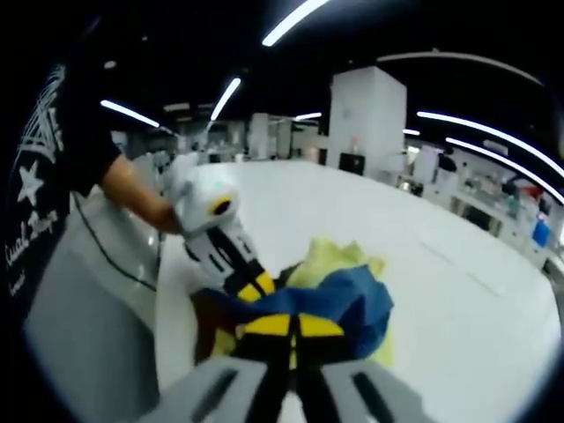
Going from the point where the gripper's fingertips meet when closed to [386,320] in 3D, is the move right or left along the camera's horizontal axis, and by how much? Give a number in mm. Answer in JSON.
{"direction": "right", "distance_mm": 90}

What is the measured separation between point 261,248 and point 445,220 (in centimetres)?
78.0

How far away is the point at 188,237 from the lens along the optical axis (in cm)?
19.2

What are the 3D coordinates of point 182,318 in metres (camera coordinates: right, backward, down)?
(-0.139, -0.191, 0.115)

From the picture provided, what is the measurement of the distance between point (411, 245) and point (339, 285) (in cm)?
34.9

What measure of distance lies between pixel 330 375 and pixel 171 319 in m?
0.227

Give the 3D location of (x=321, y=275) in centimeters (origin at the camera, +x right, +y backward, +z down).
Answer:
(3.8, -21.8, 5.6)

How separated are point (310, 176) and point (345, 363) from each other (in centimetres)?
111.0

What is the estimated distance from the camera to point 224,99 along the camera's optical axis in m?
4.100

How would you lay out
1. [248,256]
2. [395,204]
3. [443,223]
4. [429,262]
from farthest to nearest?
[395,204]
[443,223]
[429,262]
[248,256]

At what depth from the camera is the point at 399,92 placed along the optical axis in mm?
2197

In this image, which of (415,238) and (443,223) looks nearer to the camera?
(415,238)

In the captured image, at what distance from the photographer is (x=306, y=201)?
643 millimetres

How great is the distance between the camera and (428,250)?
1.234 ft

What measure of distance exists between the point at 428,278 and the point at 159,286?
0.481 metres

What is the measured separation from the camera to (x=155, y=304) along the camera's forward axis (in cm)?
20.2

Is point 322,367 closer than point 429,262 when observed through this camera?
Yes

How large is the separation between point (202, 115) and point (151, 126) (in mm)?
1749

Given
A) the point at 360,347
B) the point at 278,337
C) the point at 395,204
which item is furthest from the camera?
the point at 395,204

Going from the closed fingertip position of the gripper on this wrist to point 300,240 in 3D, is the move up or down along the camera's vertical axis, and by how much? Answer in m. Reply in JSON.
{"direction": "up", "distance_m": 0.033}

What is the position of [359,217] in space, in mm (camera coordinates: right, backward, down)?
(211, -539, -38)

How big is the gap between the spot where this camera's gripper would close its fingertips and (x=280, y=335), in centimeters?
4.7

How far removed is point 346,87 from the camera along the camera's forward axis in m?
2.410

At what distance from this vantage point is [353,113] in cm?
248.4

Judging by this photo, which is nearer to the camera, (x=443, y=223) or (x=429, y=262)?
(x=429, y=262)

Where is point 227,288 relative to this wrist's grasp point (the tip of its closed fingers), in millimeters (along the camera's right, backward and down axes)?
(-82, -68, 12)

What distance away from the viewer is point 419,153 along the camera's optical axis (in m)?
1.832
